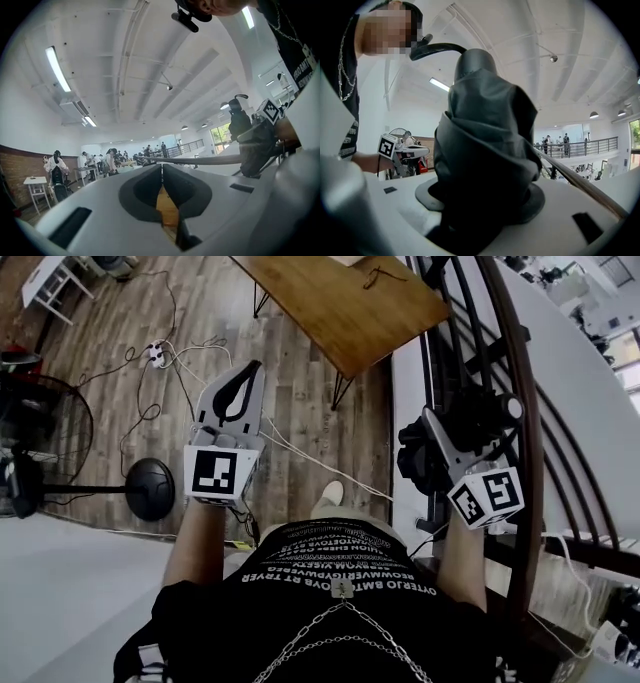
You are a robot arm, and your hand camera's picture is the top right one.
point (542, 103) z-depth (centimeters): 343.7
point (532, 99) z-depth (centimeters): 328.2
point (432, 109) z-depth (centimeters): 266.8
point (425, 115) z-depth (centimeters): 243.6
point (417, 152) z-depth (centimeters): 23.5
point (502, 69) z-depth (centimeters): 188.8
